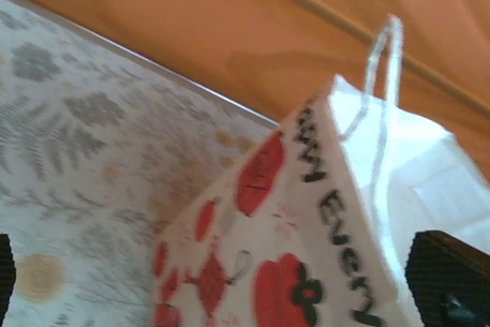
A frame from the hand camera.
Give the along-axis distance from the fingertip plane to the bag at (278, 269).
3.9 in
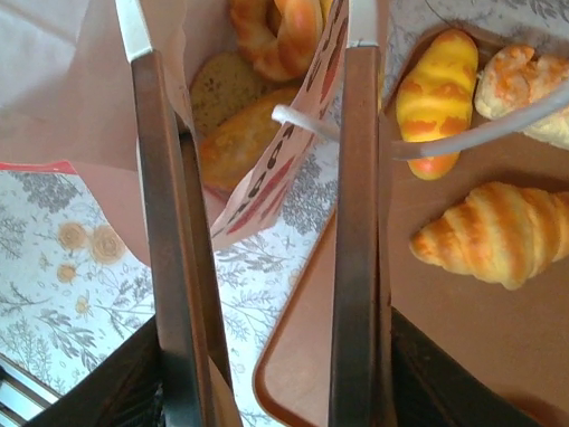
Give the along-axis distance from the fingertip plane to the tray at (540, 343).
7.4 in
